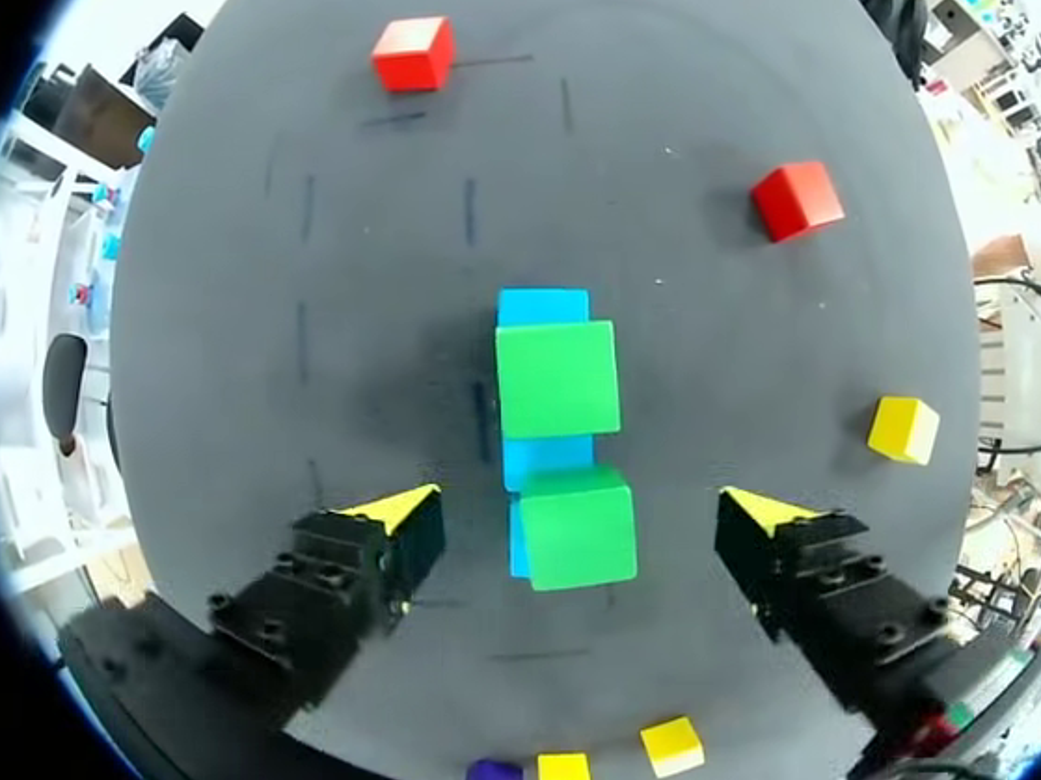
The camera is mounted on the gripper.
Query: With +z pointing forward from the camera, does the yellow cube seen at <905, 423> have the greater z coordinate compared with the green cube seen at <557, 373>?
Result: yes
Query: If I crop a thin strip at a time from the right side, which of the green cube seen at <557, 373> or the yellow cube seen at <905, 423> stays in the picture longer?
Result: the green cube
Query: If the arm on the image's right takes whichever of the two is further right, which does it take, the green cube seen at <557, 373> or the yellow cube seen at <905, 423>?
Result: the yellow cube
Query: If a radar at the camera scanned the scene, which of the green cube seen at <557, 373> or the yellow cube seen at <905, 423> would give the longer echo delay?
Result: the yellow cube
